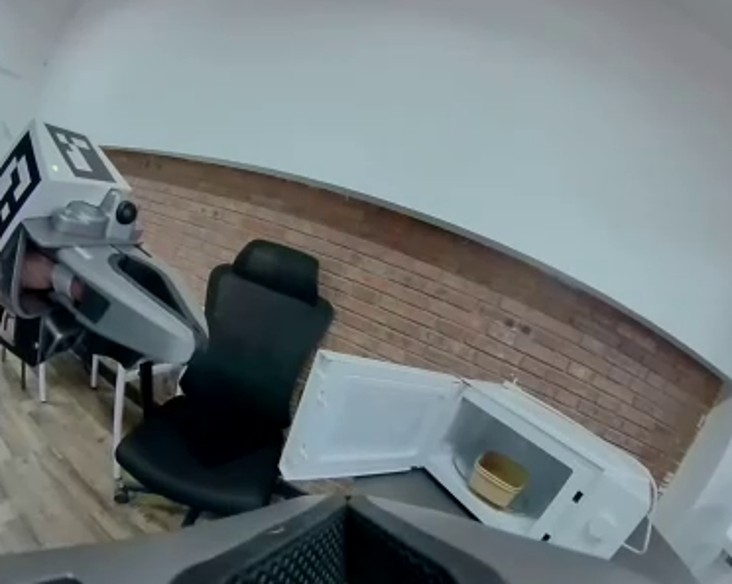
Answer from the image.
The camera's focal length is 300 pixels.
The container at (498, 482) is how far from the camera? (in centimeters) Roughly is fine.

About 50 centimeters from the camera.

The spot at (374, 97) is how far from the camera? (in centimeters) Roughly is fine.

About 110 centimeters from the camera.

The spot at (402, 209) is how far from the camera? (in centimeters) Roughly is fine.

About 108 centimeters from the camera.

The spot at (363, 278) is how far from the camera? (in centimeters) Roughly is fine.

About 120 centimeters from the camera.

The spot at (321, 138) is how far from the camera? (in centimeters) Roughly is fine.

About 114 centimeters from the camera.

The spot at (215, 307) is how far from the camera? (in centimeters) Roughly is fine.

About 111 centimeters from the camera.

